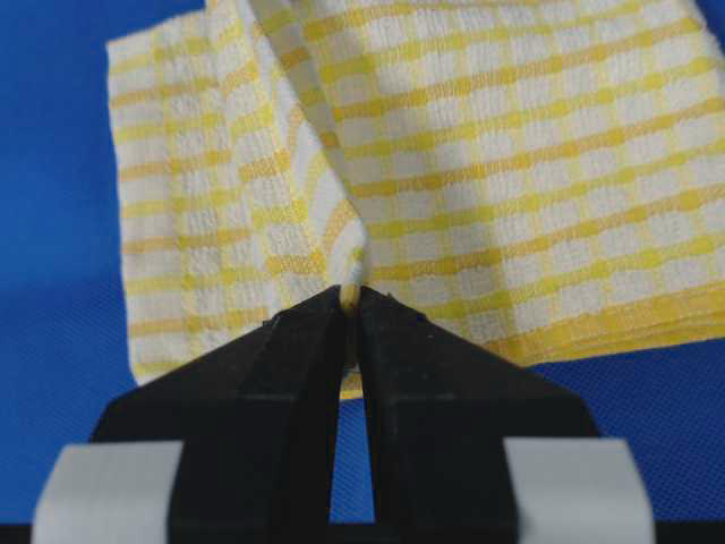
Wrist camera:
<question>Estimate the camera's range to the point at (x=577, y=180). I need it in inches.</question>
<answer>about 8.8 inches</answer>
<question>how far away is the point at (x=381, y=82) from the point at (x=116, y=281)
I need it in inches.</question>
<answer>about 4.3 inches</answer>
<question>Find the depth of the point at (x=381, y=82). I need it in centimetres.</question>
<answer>about 23.9 centimetres</answer>
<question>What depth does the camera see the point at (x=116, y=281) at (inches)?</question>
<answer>about 9.5 inches</answer>
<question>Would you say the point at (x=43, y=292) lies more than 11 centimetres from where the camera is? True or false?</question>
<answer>true</answer>
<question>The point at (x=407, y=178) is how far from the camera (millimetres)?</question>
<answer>about 231 millimetres</answer>
